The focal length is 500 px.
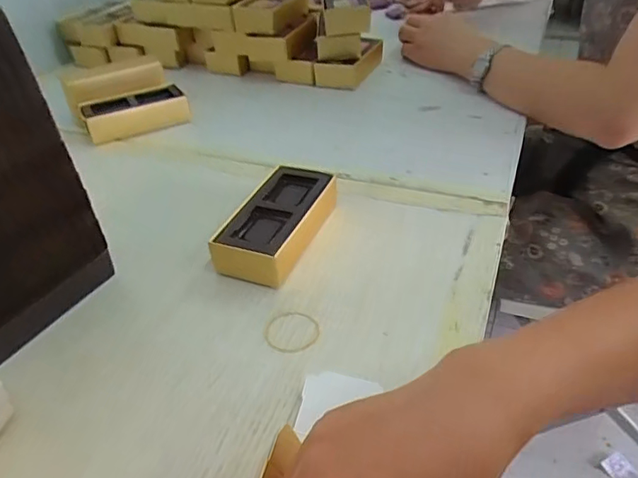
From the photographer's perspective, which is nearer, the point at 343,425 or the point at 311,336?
the point at 343,425

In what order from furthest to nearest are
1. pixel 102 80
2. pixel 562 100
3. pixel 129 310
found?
1. pixel 102 80
2. pixel 562 100
3. pixel 129 310

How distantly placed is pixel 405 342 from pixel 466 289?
0.218 ft

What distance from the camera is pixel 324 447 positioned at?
0.20 metres

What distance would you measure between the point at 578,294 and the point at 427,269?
421 millimetres

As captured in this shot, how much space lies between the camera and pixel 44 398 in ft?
0.96

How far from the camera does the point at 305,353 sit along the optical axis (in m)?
0.32

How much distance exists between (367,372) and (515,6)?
84.6 cm

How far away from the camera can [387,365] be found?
30.1cm

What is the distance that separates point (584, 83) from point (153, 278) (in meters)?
0.44

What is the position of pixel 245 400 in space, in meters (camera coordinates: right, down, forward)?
(-0.043, 0.094, 0.291)

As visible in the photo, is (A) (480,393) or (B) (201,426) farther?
(B) (201,426)

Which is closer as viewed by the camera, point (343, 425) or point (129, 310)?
point (343, 425)

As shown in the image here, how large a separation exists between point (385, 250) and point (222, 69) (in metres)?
0.46

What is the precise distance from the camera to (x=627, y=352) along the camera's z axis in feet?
0.80

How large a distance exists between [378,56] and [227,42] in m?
0.21

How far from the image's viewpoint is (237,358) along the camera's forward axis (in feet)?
1.04

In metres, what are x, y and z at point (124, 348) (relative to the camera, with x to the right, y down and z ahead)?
(-0.125, 0.071, 0.323)

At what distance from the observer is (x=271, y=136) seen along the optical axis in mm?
662

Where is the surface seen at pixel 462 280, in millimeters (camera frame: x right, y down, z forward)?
(103, 30, 359)

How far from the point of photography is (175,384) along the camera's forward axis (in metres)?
0.30

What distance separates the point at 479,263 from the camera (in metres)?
0.37

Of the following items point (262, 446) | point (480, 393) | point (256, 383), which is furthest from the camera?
point (256, 383)
